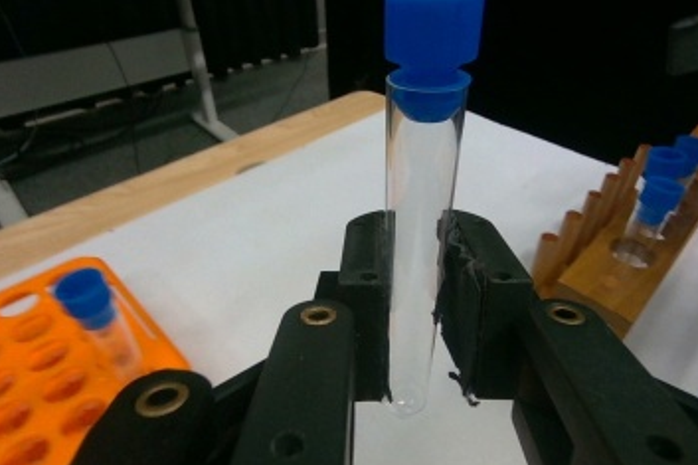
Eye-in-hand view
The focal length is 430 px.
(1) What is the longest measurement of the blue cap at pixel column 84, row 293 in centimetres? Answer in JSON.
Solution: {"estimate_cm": 2.1}
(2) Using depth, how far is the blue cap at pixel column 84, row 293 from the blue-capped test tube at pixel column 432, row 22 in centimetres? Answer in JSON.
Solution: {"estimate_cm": 15.0}
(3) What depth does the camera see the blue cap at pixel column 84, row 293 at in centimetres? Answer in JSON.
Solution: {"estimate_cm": 14.8}
